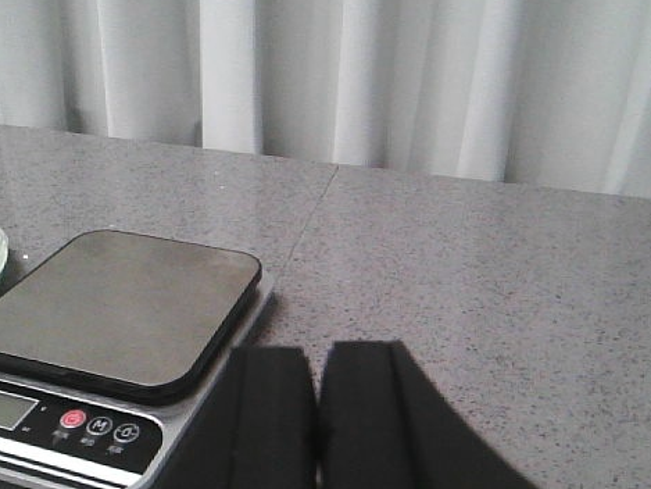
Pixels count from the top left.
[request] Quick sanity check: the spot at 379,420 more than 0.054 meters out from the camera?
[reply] Yes
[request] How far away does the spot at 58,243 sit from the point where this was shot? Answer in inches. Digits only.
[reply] 21.1
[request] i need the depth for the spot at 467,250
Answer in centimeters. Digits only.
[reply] 55.7
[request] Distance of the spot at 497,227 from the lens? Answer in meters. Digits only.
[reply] 0.598
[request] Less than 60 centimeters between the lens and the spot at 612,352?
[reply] Yes
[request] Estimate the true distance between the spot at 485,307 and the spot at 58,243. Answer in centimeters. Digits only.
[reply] 32.9
